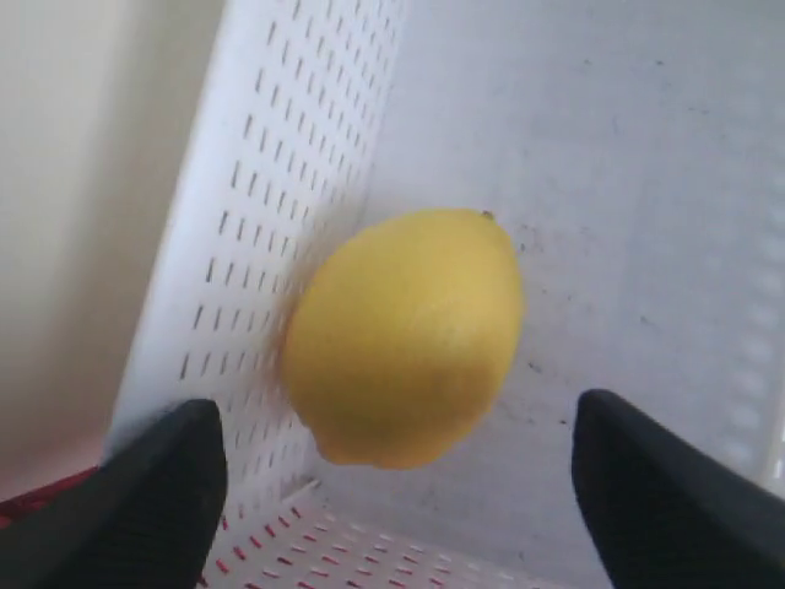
you're the gripper. is the lemon less than 1 centimetre from your fingertips? Yes or no?
No.
